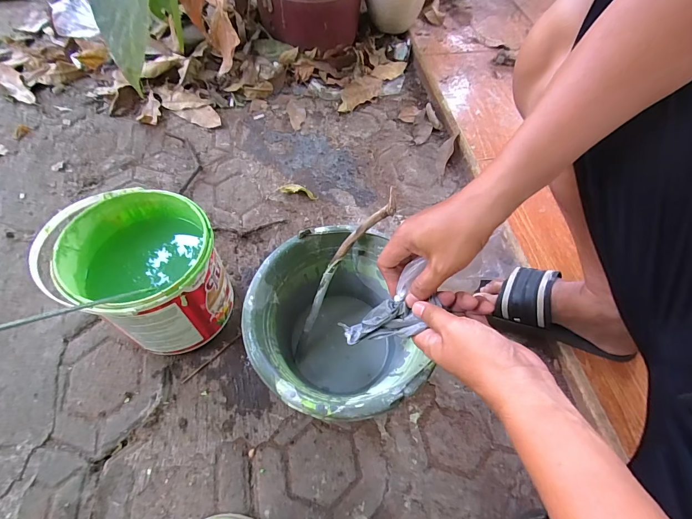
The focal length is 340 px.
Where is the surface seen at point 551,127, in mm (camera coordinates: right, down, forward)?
(165, -106, 274)

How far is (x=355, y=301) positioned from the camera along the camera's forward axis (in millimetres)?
596

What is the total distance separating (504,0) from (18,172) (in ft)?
4.697

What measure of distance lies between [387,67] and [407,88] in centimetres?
8.3

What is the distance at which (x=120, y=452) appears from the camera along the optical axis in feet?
1.571

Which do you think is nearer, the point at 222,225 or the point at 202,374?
the point at 202,374

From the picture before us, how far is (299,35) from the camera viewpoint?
0.894 meters

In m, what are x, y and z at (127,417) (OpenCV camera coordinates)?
(-0.320, 0.232, 0.502)

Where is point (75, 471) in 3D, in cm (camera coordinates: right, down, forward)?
(-36.8, 28.8, 46.5)

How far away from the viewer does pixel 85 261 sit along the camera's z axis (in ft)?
1.524

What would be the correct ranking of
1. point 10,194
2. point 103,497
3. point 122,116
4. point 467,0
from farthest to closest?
point 467,0 > point 122,116 > point 10,194 > point 103,497

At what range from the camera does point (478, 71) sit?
0.916m

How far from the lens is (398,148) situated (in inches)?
31.81

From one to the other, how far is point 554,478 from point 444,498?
0.326 meters

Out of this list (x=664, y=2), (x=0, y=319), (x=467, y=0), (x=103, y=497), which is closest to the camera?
(x=664, y=2)

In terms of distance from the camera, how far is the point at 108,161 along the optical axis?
0.735 meters

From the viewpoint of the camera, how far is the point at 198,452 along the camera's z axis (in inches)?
19.12

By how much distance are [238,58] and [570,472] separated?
3.414 feet

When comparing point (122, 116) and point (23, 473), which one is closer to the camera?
point (23, 473)

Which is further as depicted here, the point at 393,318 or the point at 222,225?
the point at 222,225

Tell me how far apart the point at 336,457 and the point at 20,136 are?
0.940 metres

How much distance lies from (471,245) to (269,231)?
0.464 meters

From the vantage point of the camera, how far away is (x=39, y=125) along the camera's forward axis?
2.581 ft
